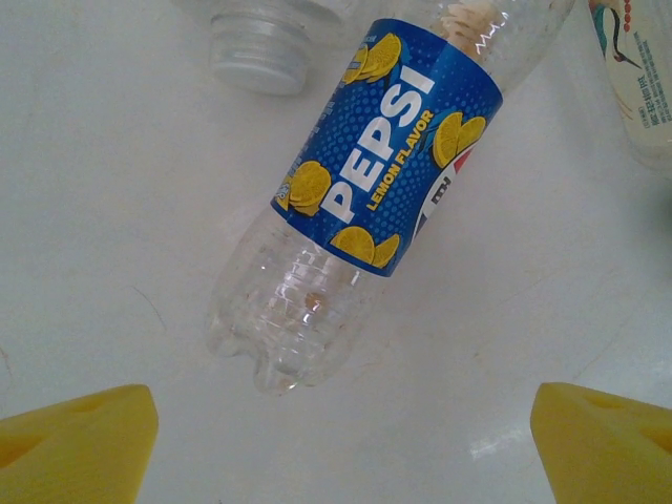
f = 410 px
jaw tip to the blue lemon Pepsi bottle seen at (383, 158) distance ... 7.8 centimeters
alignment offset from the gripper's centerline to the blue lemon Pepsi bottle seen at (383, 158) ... right 1.3 centimeters, up 4.1 centimeters
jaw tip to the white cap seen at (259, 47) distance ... 12.9 centimeters
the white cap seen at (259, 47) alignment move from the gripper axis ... left 3.1 centimeters, up 7.4 centimeters
